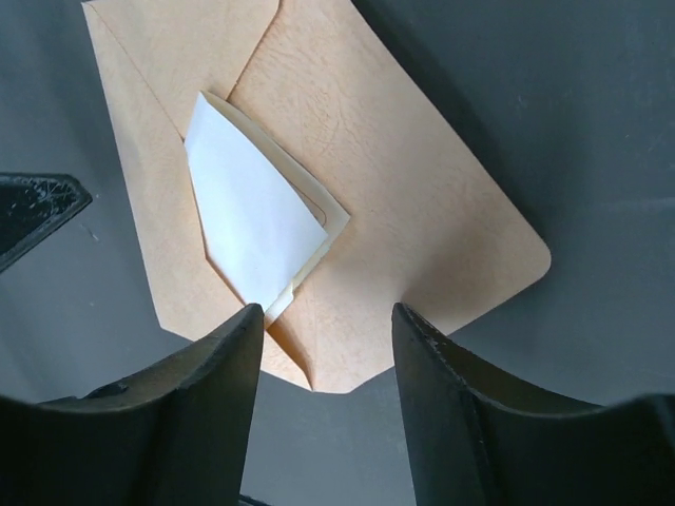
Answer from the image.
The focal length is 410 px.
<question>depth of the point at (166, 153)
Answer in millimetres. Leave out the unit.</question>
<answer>190</answer>
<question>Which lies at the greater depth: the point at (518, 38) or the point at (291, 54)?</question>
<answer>point at (291, 54)</answer>
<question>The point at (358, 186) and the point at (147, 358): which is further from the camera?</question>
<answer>point at (147, 358)</answer>
